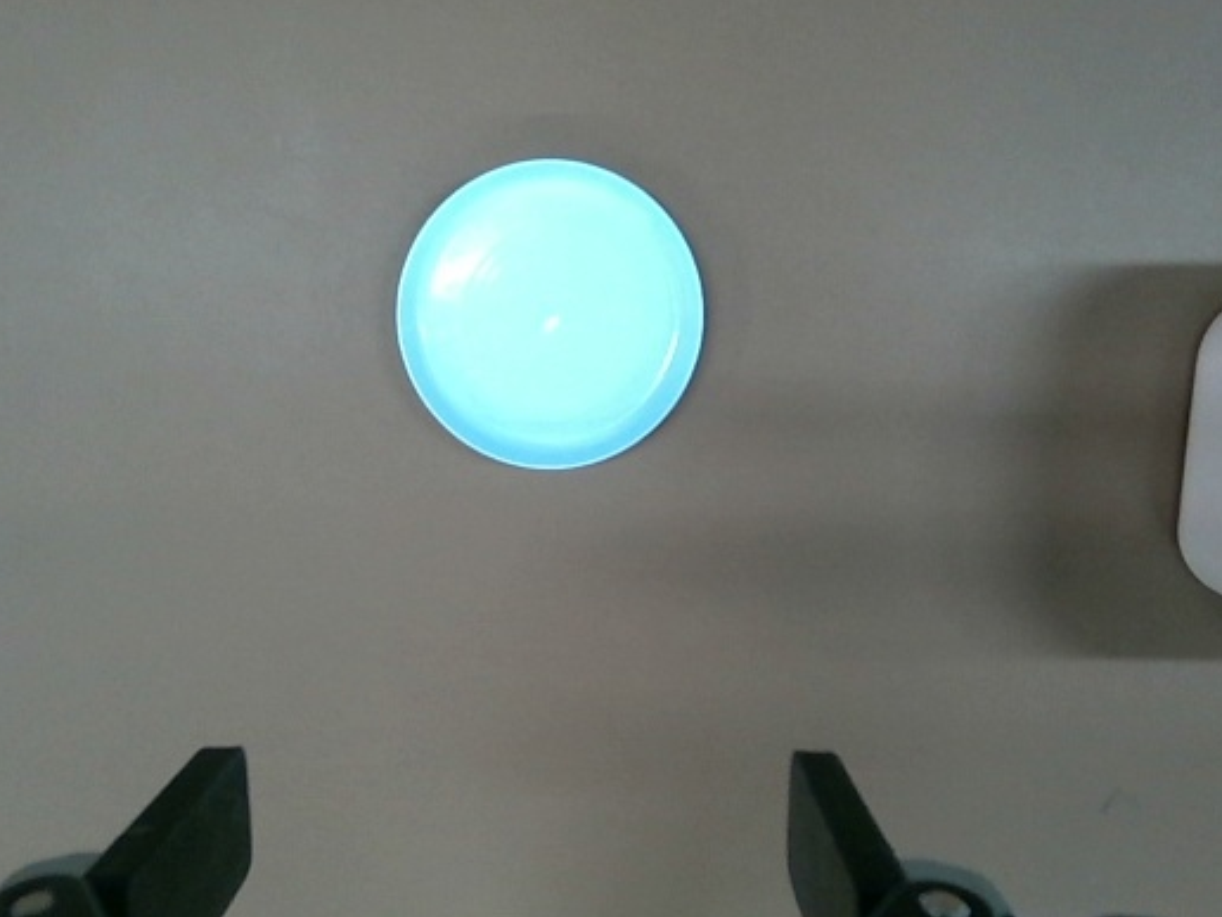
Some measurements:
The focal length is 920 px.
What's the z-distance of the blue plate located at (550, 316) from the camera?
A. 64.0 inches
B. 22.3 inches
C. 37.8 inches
B
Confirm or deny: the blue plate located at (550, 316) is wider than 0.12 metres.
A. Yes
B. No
A
